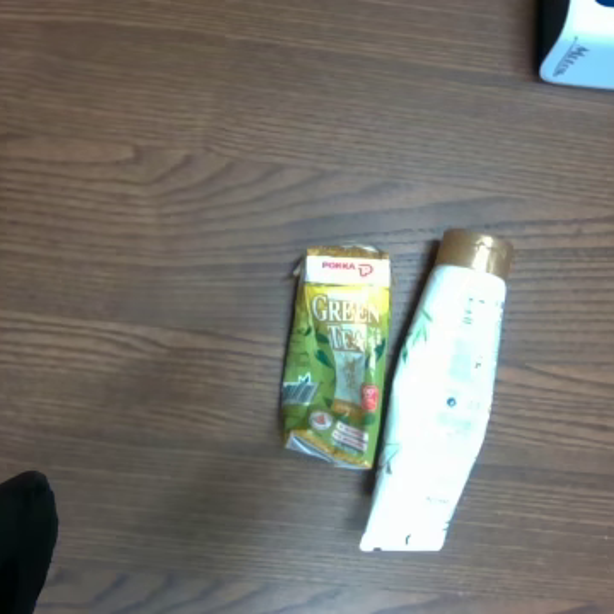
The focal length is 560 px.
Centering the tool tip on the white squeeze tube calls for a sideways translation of 6.9cm to the right.
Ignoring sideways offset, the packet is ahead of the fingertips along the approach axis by 22.1cm.
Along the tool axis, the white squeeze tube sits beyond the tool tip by 22.7cm.
